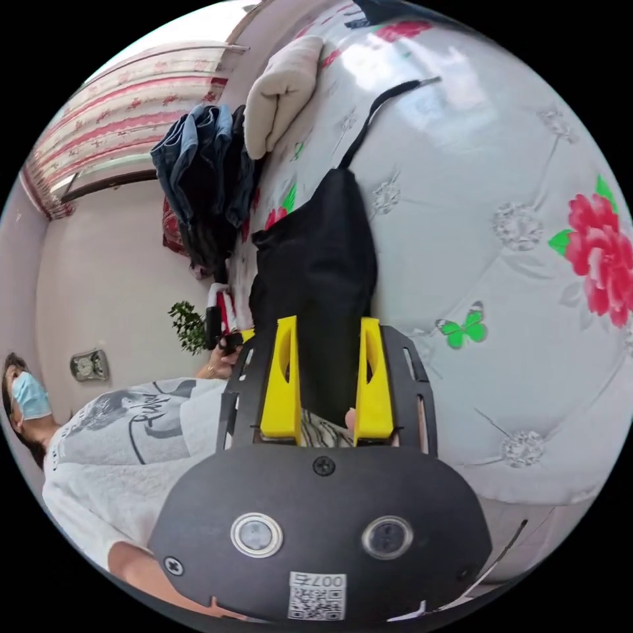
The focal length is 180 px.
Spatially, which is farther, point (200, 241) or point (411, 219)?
point (200, 241)

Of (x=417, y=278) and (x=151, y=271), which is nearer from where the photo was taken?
(x=417, y=278)

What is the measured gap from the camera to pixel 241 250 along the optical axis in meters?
0.76

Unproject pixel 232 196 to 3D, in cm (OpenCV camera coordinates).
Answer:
(-28.8, -44.1, 52.3)

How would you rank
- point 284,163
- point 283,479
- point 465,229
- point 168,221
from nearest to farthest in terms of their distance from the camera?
point 283,479
point 465,229
point 284,163
point 168,221

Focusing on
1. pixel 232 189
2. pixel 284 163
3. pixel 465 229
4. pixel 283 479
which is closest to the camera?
pixel 283 479

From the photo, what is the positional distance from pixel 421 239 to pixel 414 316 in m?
0.06

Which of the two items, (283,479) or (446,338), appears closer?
(283,479)

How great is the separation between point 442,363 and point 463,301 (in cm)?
4.8

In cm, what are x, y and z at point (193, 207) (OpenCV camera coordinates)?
(-42.7, -40.5, 49.6)

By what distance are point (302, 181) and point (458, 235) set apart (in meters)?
0.27

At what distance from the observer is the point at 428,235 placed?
11.7 cm

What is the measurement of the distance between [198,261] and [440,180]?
3.607 ft

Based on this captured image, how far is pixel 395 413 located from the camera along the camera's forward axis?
0.06 m

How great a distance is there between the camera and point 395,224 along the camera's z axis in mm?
138

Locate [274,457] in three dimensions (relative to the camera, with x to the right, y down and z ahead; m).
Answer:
(-0.012, 0.040, 0.046)

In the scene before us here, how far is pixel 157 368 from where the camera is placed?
1201 mm

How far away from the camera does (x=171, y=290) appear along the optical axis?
1385 millimetres

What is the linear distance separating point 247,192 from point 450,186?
0.64 meters

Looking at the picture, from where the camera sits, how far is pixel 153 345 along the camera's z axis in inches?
47.66

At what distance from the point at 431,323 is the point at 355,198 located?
13.5 centimetres

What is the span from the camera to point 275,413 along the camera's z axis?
0.07 m

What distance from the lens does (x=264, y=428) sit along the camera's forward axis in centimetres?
6.0
